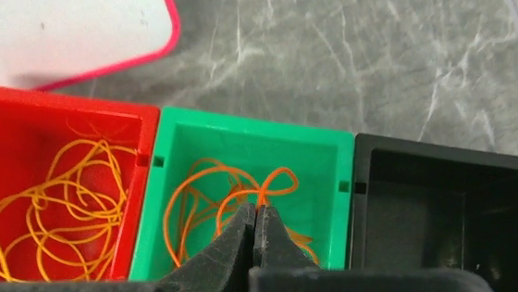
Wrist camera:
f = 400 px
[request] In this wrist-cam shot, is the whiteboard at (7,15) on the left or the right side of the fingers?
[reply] left
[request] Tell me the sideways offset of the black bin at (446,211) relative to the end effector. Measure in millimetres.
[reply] 141 to the right
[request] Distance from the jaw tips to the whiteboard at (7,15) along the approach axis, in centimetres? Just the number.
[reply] 15.8
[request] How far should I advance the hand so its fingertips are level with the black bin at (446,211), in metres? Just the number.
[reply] 0.096
